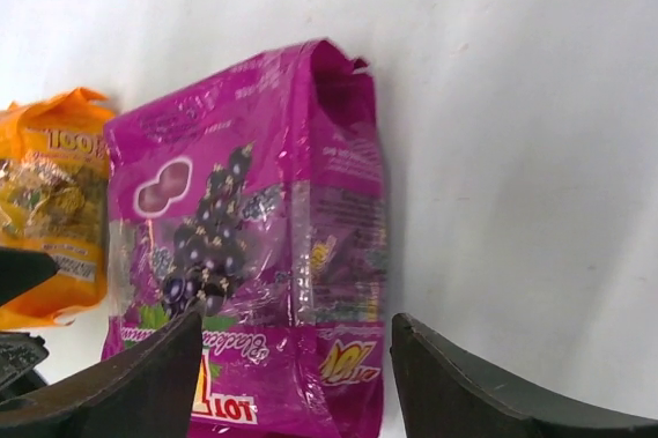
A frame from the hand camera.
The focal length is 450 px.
Q1. How far is the purple bag located at (x=245, y=186) from where the fingertips are?
A1. Around 5.8 cm

Q2. How far is the orange-yellow candy bag located at (x=24, y=173) from where the fingertips are?
A2. Around 22.3 cm

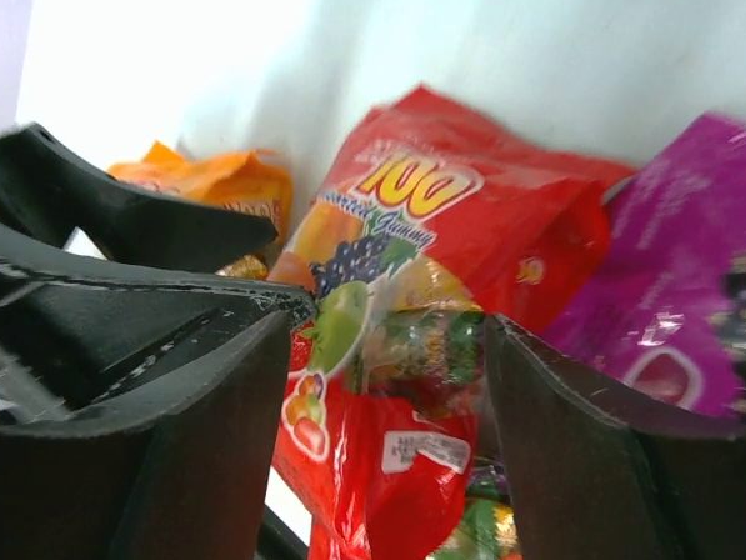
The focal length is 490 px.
Q3. How far is the orange-yellow candy bag located at (x=251, y=180) from where the fingertips are?
A3. Around 18.1 cm

Q4. How far is the red candy bag located at (x=442, y=221) from where the fingertips are?
A4. Around 4.4 cm

